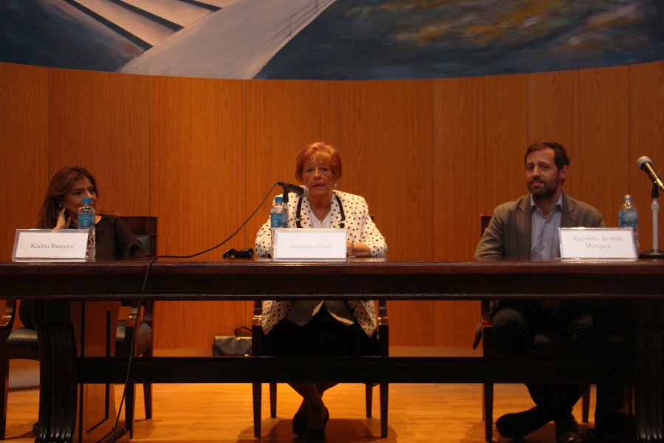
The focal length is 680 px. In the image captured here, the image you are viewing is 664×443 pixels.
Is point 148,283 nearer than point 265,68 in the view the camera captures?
Yes

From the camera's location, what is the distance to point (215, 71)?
546cm

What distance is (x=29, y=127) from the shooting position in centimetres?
446

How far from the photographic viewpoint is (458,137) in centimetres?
475

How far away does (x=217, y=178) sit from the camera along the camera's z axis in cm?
483

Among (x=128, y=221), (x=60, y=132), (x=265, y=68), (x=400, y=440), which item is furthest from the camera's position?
(x=265, y=68)

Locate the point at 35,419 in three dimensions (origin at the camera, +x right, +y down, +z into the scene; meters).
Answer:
(-1.48, 0.98, 3.38)

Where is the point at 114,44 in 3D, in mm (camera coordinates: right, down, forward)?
(-1695, -1379, 5297)

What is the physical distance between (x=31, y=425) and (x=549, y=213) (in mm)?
2640

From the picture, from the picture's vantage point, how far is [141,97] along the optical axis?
4734 millimetres

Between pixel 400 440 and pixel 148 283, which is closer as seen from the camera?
pixel 148 283

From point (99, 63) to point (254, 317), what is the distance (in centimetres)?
310

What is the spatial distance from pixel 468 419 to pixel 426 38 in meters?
3.15

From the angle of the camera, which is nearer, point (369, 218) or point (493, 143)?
point (369, 218)

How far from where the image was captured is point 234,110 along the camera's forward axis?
4852mm

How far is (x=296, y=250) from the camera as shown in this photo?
6.67 feet

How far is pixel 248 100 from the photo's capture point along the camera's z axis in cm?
486

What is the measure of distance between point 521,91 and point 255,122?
186 centimetres

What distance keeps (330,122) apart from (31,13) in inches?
94.2

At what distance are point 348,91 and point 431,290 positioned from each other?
3.14m

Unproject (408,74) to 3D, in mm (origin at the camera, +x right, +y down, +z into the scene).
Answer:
(605, -1160, 5375)

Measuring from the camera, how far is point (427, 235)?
4785mm

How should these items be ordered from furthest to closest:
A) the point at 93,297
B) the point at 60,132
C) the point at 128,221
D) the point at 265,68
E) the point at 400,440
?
the point at 265,68
the point at 60,132
the point at 128,221
the point at 400,440
the point at 93,297
